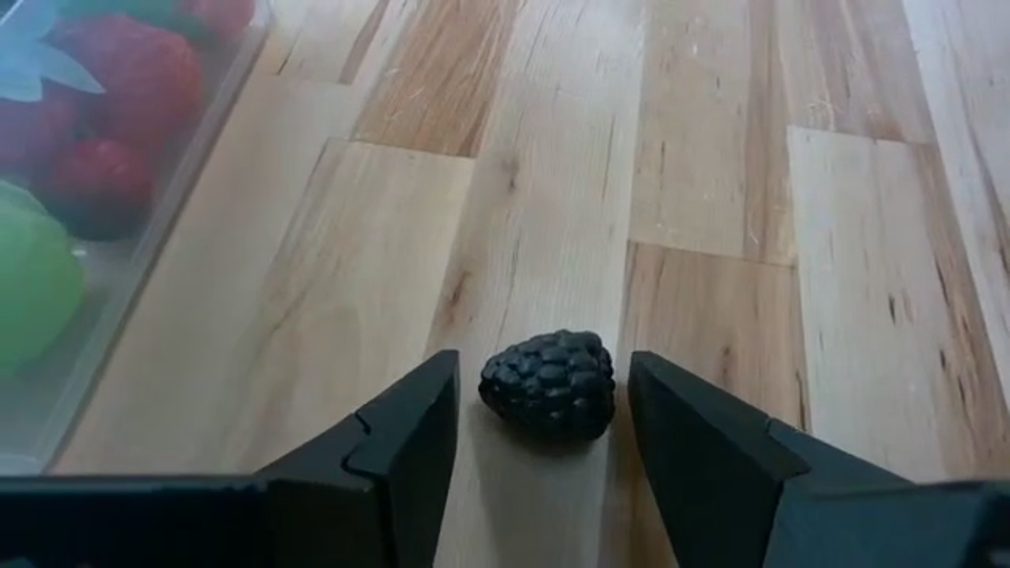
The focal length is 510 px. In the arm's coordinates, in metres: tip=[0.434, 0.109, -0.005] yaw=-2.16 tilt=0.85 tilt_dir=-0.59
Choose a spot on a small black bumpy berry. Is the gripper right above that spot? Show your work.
Small black bumpy berry: at (549, 387)
Where the gripper would land: (556, 378)
Error right in the image: about -0.002 m
Error up in the image: about -0.005 m
Image right, in the arm's axes = (cos(yaw), sin(yaw)) = (cos(-2.16), sin(-2.16)) = (-0.556, -0.831)
Image up, in the arm's axes = (-sin(yaw), cos(yaw)) = (0.831, -0.556)
Move = error right * image right + error up * image up = -0.002 * (-0.556, -0.831) + (-0.005) * (0.831, -0.556) = (-0.003, 0.004) m
New position = tip + move = (0.434, 0.109) + (-0.003, 0.004) = (0.431, 0.113) m
Distance to move = sqrt((-0.003)^2 + 0.004^2) = 0.005 m
Lined up (within 0.02 m)? 0.005 < 0.02, so yes
